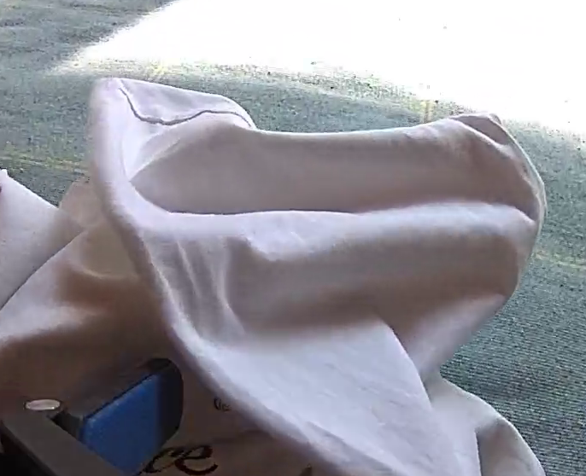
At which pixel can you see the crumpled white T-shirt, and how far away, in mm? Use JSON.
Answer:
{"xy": [260, 250], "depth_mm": 146}

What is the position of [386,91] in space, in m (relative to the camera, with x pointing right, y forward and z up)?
(0.053, 0.362, 0.085)

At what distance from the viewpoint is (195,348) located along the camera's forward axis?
130 millimetres

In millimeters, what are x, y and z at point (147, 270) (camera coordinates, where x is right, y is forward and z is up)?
(-32, 137, -7)

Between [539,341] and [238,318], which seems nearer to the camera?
[238,318]

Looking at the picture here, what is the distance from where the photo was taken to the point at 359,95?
360 millimetres

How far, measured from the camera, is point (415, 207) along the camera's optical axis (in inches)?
6.99

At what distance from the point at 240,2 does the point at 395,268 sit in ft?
1.064

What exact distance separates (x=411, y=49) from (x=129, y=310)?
12.08 inches

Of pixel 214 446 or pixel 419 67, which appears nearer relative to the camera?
pixel 214 446

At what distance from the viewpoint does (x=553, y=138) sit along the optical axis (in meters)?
0.345

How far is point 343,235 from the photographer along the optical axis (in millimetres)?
157

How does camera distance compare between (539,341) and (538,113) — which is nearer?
(539,341)

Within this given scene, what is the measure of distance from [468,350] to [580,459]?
67 millimetres

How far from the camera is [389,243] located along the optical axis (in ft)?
0.528

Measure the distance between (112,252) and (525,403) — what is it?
7.12 inches

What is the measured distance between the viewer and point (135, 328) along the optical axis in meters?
0.143

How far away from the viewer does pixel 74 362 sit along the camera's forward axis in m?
0.150
